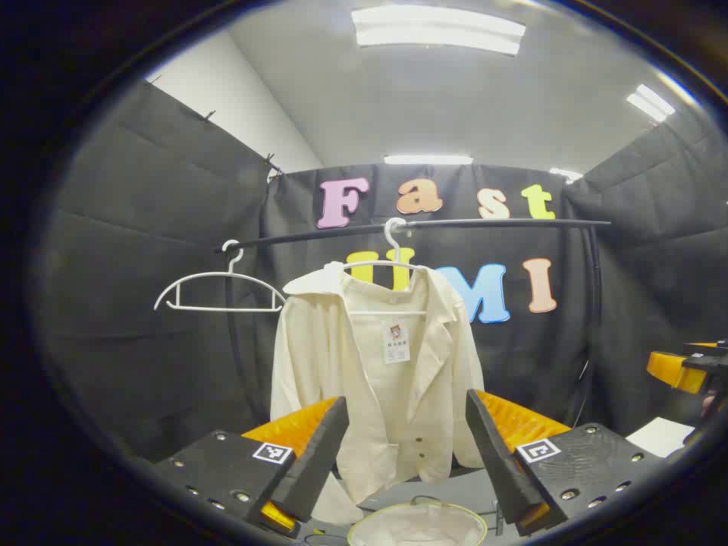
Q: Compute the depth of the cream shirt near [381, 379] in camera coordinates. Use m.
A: Around 0.439 m
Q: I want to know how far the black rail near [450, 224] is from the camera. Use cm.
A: Around 43.0 cm
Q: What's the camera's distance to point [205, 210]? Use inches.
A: Around 37.3 in
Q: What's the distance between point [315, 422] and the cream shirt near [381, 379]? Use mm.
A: Around 366 mm
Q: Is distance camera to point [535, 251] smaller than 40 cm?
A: No
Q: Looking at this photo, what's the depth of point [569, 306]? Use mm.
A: Around 911 mm
